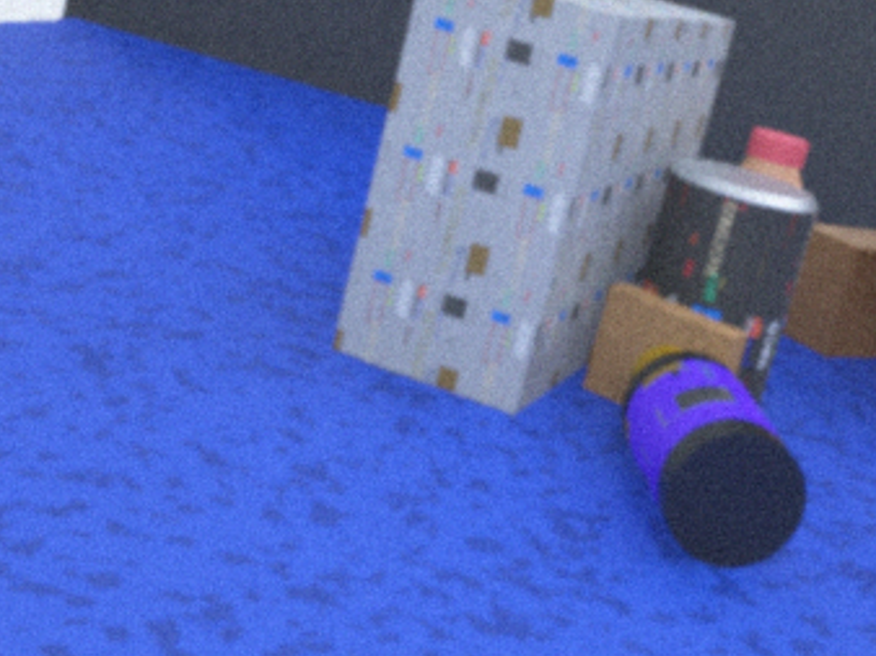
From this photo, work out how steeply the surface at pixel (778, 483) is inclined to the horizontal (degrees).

90 degrees

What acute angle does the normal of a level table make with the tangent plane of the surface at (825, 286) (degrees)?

0 degrees

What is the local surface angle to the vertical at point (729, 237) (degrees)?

0 degrees

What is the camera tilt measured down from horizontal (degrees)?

16 degrees

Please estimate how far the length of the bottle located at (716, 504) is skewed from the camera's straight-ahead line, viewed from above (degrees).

7 degrees

